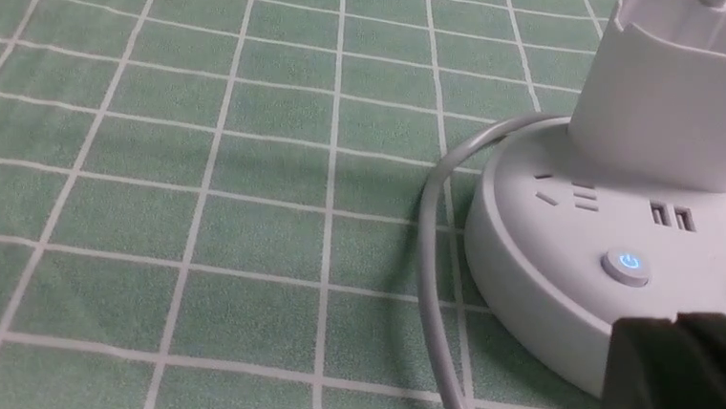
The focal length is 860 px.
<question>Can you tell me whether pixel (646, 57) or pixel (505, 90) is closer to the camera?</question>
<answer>Of pixel (646, 57) and pixel (505, 90), the lower depth value goes to pixel (646, 57).</answer>
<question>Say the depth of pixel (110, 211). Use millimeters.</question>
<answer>Along the camera's viewing axis, pixel (110, 211) is 342 millimetres out.</answer>
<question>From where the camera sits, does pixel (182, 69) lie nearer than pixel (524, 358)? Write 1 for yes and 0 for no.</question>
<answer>0</answer>
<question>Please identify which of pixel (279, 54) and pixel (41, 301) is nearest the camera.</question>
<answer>Comparing how far pixel (279, 54) and pixel (41, 301) are from the camera, the nearer is pixel (41, 301).</answer>
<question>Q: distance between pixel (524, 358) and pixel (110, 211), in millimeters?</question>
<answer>The vector from pixel (524, 358) to pixel (110, 211) has a length of 169 millimetres.</answer>
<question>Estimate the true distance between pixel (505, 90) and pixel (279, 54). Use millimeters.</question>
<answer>The direct distance between pixel (505, 90) and pixel (279, 54) works out to 121 millimetres.</answer>
